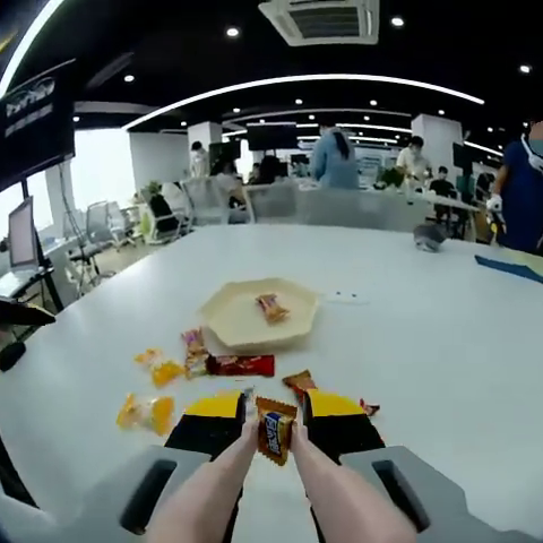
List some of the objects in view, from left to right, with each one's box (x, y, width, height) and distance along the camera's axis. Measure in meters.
- yellow wrapped candy: [117, 394, 57, 42], 0.228 m
- gray office chair: [181, 178, 50, 48], 2.068 m
- cream octagonal plate: [199, 278, 119, 73], 0.440 m
- red candy bar: [206, 355, 69, 22], 0.317 m
- black television screen: [208, 140, 33, 27], 3.400 m
- gray office chair: [242, 182, 59, 42], 1.852 m
- black television screen: [247, 123, 52, 27], 2.479 m
- orange brown wrapped candy: [256, 294, 32, 30], 0.413 m
- orange brown wrapped candy: [283, 370, 35, 35], 0.283 m

